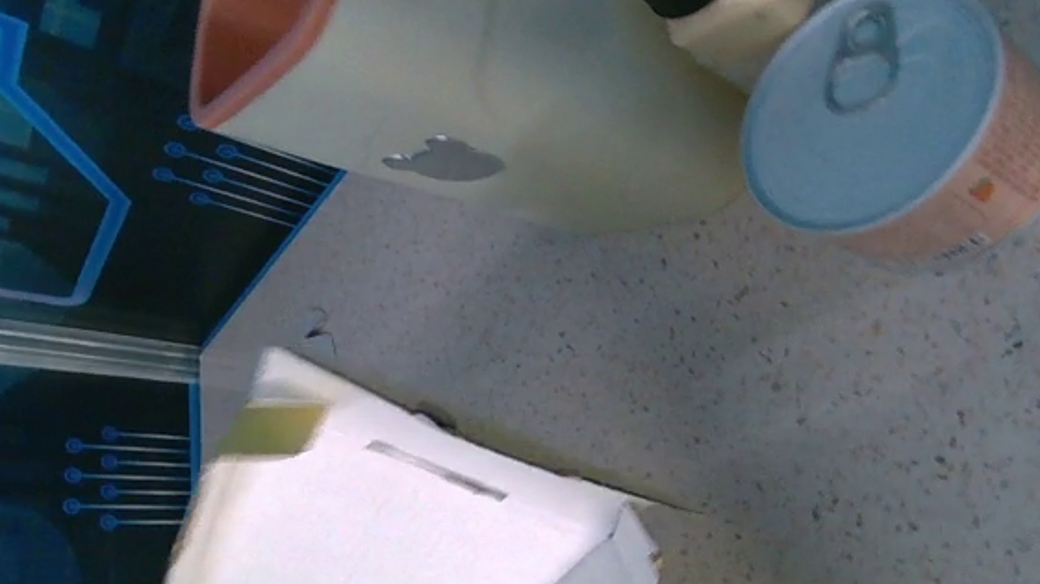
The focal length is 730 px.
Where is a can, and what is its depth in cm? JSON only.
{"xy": [900, 136], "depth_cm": 20.4}
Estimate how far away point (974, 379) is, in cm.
23.7
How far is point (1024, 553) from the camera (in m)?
0.22
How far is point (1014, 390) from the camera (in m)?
0.23
